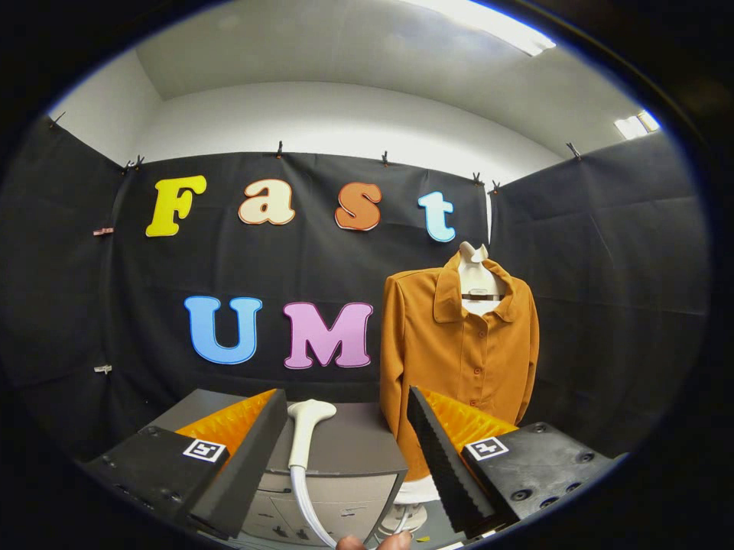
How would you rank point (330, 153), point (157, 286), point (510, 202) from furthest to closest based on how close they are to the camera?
point (510, 202)
point (330, 153)
point (157, 286)

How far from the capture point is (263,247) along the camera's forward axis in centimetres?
90.1

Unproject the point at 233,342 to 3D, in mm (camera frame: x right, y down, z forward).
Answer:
(-503, 292, 820)

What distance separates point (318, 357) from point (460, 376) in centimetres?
61.4

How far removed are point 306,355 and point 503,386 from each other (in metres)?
0.713

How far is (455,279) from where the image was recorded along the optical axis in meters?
0.493

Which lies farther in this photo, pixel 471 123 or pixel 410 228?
pixel 471 123

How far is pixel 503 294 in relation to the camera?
1.727 feet

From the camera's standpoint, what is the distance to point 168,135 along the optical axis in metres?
0.787

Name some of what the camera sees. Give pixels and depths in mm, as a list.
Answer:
- orange button-front shirt (459,344): 473 mm
- grey cabinet (344,451): 361 mm
- garment steamer (307,428): 411 mm
- white mannequin torso (475,283): 522 mm

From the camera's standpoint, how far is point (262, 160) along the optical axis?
3.044 feet

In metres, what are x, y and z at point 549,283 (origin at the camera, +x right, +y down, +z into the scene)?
(0.783, 0.028, 0.862)

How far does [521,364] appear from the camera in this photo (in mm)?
488

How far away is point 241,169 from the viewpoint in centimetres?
88.6

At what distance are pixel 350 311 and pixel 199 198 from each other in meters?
0.825

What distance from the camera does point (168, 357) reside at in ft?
2.332

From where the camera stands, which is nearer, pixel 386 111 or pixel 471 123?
pixel 386 111

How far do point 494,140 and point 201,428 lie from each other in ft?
7.243
